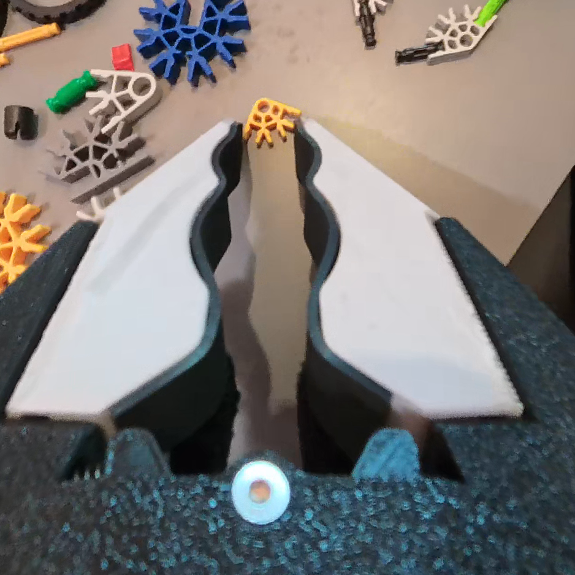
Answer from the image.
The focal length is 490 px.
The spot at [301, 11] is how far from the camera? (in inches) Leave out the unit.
5.7

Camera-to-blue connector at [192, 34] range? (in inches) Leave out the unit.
5.6

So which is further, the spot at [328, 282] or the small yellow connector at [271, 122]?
small yellow connector at [271, 122]

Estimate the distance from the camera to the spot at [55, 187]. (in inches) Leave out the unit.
6.1

